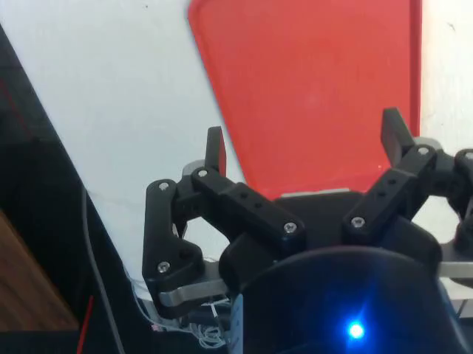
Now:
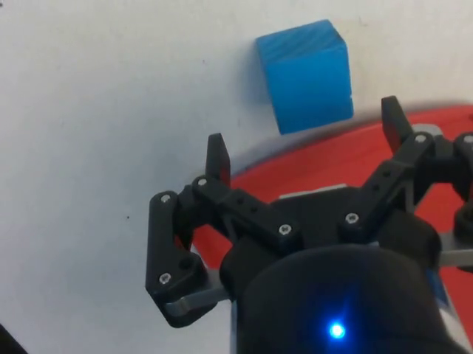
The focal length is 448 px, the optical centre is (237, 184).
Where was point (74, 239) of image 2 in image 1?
[104, 19]
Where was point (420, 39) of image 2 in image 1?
out of view
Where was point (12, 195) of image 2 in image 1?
out of view
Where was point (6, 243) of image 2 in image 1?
[52, 15]
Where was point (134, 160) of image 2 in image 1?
out of view
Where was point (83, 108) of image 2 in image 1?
out of view
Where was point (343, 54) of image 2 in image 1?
out of view
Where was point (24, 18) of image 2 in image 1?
out of view
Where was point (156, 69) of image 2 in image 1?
out of view
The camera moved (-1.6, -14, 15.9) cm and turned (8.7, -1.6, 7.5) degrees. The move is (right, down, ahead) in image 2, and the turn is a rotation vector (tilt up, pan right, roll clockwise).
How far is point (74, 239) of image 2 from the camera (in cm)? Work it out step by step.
Same point in image 1: (104, 19)
Lens distortion: small
Corrected for the turn = (104, 19) rotated by (-8.7, 1.6, -7.5) degrees = (107, 110)
Shift in y = 110 − 239 = -129 px
Pixels from centre = 110 − 184 = -74 px
Depth = (focal length × move down − pixels from centre × move ahead) ÷ shift = (448 × (-14) − (-74) × 15.9) ÷ (-129) = (-6272 − (-1176.6)) ÷ (-129) = -5095.4 ÷ (-129) = 39.5 cm
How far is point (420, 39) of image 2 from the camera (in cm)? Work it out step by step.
Same point in image 1: out of view, so can't triangulate
Estimated depth ≈ 31.0 cm
